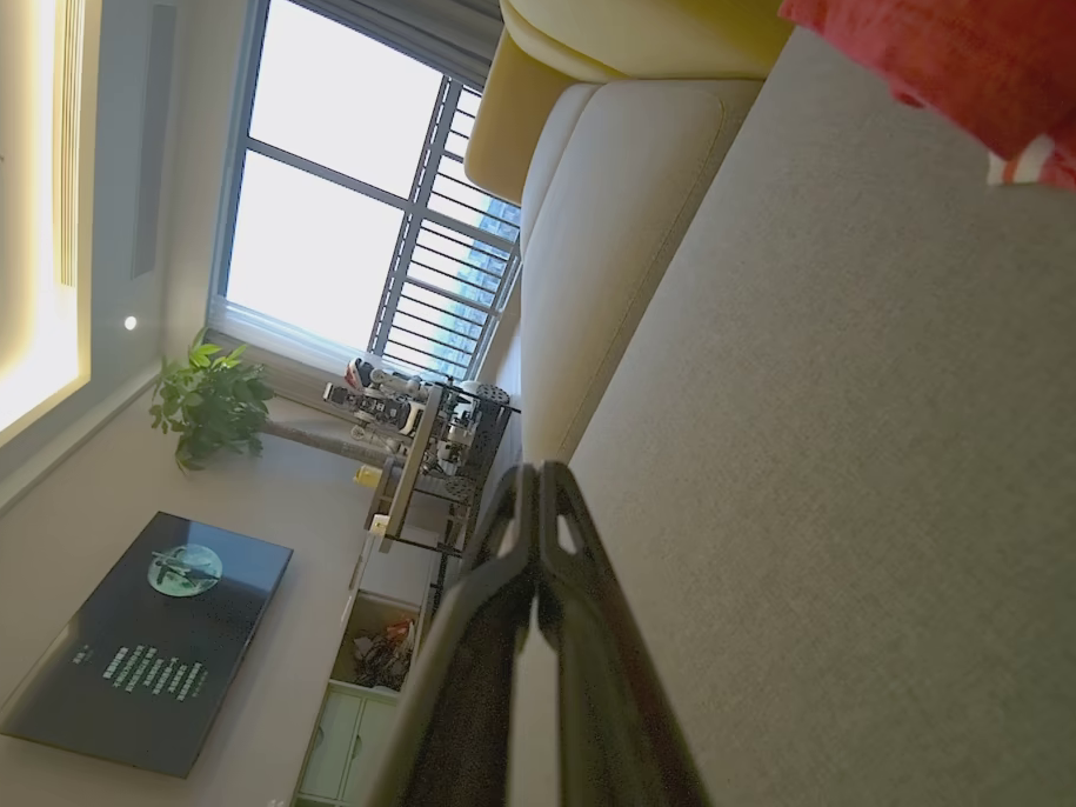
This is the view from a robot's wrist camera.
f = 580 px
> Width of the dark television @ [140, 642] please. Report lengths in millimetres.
Close to 774 mm.
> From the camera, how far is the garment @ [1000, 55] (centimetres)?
15.0 cm or so.
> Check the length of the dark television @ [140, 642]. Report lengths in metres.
It's about 1.137 m long.
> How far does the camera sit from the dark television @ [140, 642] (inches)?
I'd estimate 98.4 in.
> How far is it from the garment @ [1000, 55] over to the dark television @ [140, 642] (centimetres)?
320.8 cm
